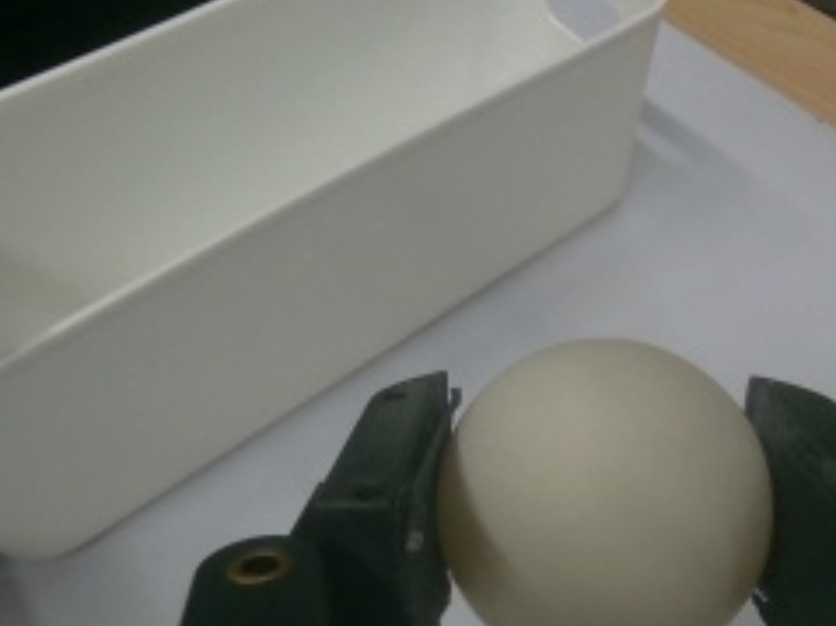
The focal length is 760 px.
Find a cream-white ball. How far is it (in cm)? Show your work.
Location: (603, 505)
Opposite edges: (438, 508), (771, 508)
Size in pixels = 771 - 438 = 333 px
Real size ≈ 3.8 cm
Distance from the camera = focal length · real size / size in pixels = 760 · 3.8 / 333 = 8.7 cm
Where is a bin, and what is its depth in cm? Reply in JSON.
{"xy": [215, 204], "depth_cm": 29.6}
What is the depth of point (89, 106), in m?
0.24
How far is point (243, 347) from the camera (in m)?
0.23
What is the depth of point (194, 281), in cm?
19.6
